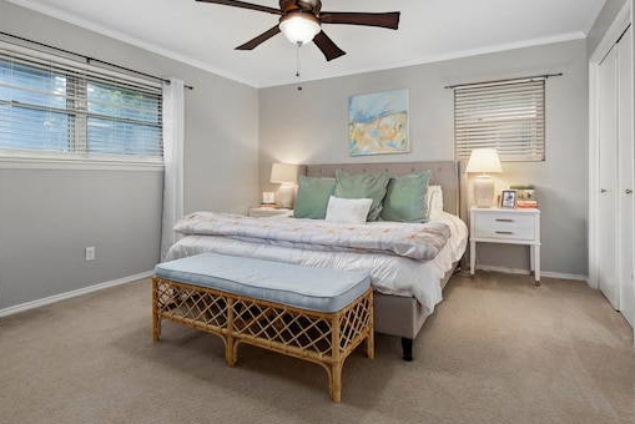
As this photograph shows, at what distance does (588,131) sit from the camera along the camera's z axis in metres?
3.11

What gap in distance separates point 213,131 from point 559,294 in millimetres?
4092

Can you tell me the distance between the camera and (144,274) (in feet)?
12.5

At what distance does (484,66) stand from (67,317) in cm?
441

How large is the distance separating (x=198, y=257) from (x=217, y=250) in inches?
8.4

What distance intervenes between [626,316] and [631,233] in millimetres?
608

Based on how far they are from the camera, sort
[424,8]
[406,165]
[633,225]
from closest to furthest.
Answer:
1. [633,225]
2. [424,8]
3. [406,165]

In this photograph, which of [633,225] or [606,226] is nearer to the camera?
[633,225]

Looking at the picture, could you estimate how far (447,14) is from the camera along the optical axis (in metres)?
2.82

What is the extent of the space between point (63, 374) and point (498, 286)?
3.28 m

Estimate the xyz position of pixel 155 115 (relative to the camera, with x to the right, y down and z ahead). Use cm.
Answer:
(-172, -104, 382)

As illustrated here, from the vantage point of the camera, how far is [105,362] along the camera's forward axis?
6.82ft

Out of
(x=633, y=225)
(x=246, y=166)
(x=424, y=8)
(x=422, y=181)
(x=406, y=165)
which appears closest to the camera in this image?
(x=633, y=225)

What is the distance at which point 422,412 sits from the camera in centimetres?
154

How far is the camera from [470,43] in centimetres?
340

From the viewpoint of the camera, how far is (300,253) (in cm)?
232

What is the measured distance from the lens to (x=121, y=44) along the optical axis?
11.3ft

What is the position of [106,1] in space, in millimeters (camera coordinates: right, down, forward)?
(-1649, -1658, 2792)

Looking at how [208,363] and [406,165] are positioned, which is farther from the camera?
[406,165]

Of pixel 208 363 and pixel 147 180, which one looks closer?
pixel 208 363

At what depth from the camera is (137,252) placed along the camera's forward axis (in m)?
3.73

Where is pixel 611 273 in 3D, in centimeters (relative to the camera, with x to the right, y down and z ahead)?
(236, 49, 266)

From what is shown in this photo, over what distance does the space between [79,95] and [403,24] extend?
2956 mm
